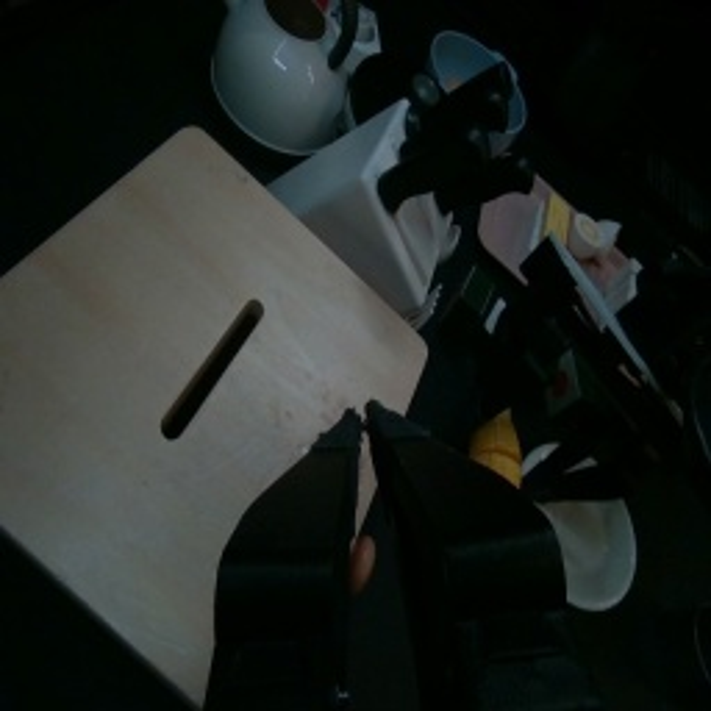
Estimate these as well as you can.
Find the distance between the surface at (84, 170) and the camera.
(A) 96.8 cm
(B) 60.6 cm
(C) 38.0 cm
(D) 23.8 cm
D
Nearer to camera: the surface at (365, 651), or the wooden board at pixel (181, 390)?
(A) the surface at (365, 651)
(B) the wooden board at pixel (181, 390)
B
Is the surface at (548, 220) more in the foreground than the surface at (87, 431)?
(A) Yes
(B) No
B
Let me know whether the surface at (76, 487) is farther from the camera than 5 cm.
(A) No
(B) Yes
B
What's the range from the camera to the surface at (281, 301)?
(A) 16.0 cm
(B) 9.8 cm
A
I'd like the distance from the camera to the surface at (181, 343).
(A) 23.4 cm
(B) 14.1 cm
B
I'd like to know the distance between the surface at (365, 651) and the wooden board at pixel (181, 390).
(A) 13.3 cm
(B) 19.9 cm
A
